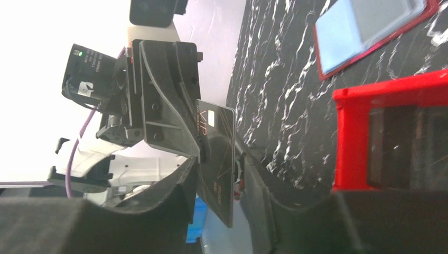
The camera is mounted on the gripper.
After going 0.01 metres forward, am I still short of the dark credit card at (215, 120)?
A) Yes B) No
A)
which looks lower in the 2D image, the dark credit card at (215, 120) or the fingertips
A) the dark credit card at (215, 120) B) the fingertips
B)
